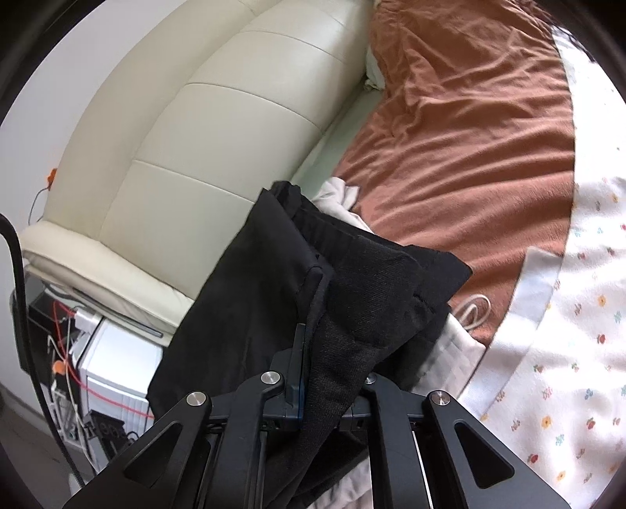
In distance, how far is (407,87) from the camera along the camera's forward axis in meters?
0.313

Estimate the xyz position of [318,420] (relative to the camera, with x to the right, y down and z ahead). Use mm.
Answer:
(1, 53, 73)

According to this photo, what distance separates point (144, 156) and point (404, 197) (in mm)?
546

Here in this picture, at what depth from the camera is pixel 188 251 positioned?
1.527 feet

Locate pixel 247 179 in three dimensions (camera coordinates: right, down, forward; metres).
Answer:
(-0.146, -0.190, 0.474)

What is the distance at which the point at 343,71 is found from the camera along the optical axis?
48.7 cm

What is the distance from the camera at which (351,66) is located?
19.23 inches

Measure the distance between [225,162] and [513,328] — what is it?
1.741 ft

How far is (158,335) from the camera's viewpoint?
1.501 ft

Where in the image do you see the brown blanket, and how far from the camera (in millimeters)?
[469,138], 211 millimeters

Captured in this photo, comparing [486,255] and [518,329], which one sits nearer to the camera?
[518,329]

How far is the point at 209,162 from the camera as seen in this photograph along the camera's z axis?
0.435m

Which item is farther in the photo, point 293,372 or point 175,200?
point 175,200

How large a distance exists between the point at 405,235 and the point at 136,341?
1.939ft

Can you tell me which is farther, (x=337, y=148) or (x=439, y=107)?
(x=337, y=148)

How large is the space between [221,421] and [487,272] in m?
0.193

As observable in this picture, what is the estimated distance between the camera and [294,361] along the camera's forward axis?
0.091 meters

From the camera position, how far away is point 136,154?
402mm
